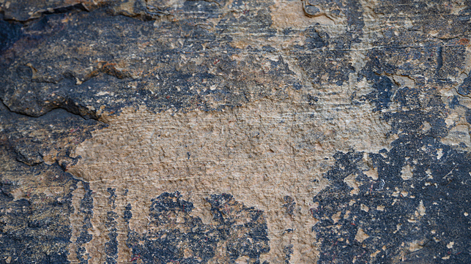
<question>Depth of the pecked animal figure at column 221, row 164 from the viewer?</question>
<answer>Approx. 0.365 meters.</answer>
